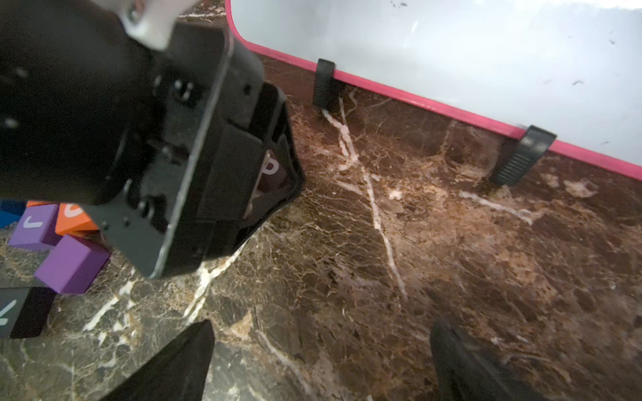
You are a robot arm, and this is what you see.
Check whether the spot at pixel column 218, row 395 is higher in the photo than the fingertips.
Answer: No.
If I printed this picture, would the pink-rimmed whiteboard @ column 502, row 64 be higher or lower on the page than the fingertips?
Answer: The pink-rimmed whiteboard @ column 502, row 64 is higher in the picture.
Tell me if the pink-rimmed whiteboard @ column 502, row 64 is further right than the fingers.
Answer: yes
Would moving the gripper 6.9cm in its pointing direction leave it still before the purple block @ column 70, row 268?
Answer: no
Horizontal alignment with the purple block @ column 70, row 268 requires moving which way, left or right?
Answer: My answer: left.
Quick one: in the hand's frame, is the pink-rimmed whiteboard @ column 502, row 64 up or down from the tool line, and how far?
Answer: Move the gripper 9.8cm up.
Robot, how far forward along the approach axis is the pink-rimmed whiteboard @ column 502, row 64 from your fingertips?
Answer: 8.6cm along the approach axis.
